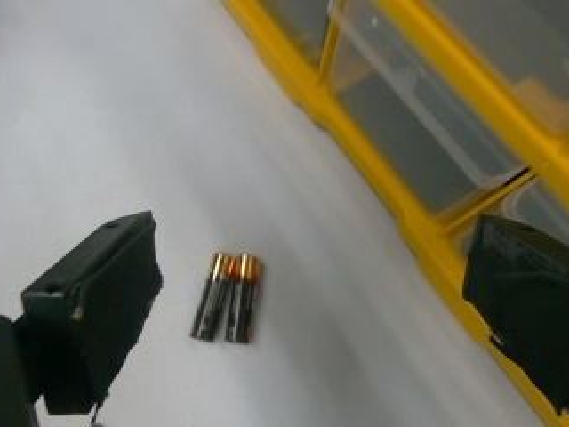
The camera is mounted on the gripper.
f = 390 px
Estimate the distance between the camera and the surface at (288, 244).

0.243 metres.

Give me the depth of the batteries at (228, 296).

0.220 metres.

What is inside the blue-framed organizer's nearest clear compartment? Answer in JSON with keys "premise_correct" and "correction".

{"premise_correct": false, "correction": "The frame around the clear compartments is yellow, not blue."}

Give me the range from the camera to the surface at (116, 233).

0.080 metres.

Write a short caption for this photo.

Gripper above two batteries beside a yellow organizer

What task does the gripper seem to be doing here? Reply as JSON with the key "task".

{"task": "probably picking up small items from the table, perhaps to sort them into the nearby organizer"}

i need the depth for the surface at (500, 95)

0.145 metres.

